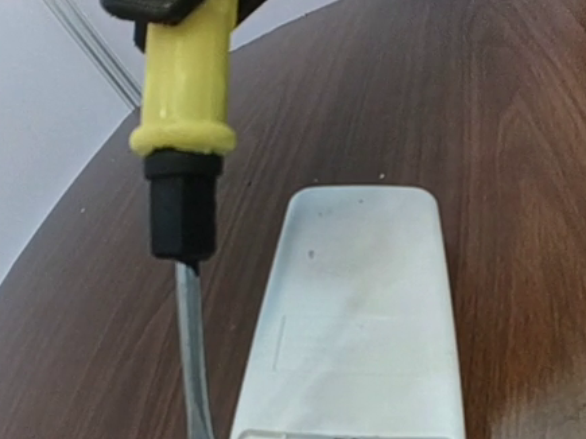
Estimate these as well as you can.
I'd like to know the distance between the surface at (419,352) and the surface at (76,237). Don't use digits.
Four hundred twenty-one millimetres
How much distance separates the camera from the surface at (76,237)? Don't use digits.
Four hundred thirty-seven millimetres
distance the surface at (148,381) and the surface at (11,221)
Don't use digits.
Five hundred eighteen millimetres
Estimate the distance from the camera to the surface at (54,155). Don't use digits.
Six hundred sixty-seven millimetres
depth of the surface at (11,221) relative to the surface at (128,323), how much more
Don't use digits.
Three hundred thirty-one millimetres
